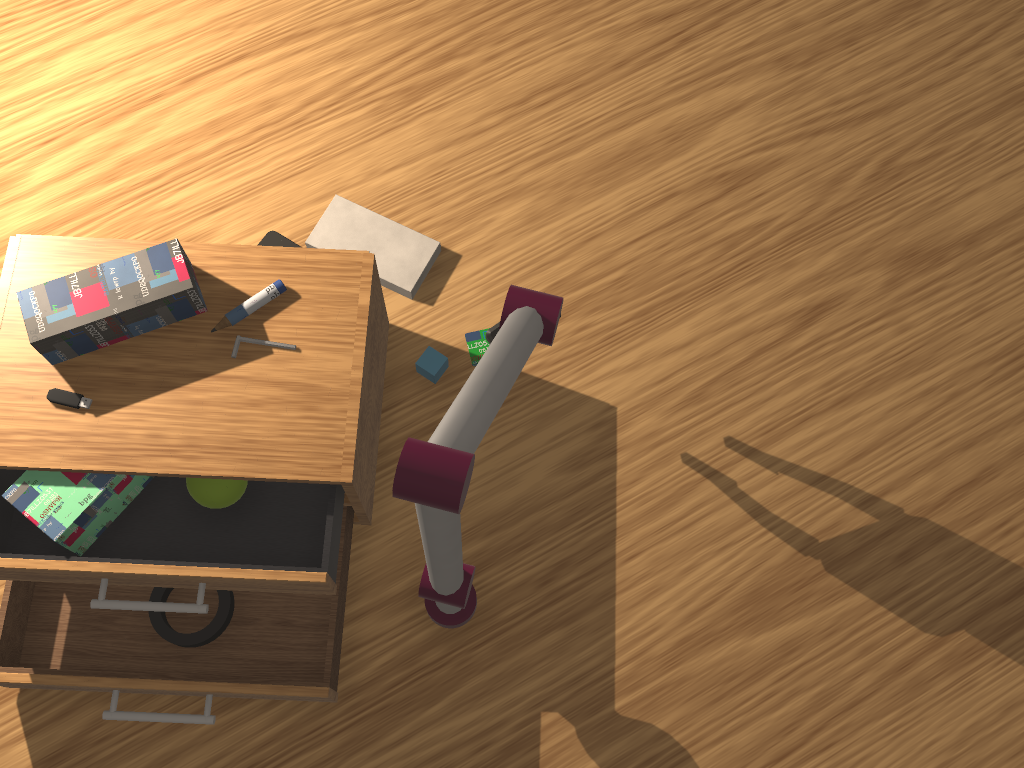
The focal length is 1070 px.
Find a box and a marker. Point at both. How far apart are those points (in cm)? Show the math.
Box: at (111, 302), depth ≈ 126.8 cm
Marker: at (251, 305), depth ≈ 132.8 cm
Gap in the image plane ≈ 15.1 cm
Depth gap = 132.8 − 126.8 = 6.0 cm
Straight-line distance = √(gap in the image plane² + depth gap²) = √(15.1² + 6.0²) = 16.2 cm
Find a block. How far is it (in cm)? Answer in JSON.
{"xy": [432, 364], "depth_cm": 152.8}
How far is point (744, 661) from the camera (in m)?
1.425
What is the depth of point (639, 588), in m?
1.456
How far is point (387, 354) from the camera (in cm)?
156.8
